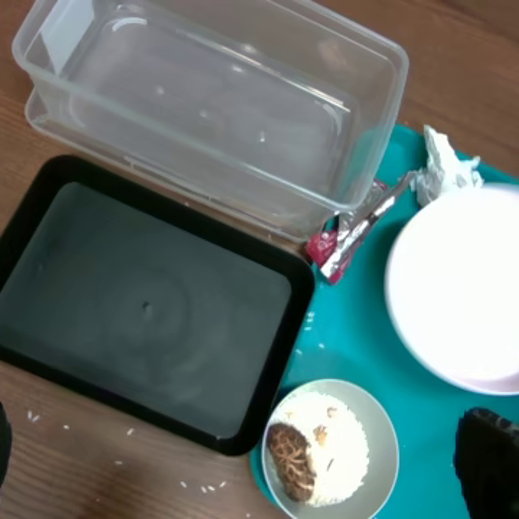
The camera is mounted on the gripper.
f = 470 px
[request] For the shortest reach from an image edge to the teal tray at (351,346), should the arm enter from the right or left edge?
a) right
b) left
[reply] a
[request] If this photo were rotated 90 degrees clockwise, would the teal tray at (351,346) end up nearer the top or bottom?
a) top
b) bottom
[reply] b
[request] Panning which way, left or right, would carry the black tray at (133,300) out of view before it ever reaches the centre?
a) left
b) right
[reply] b
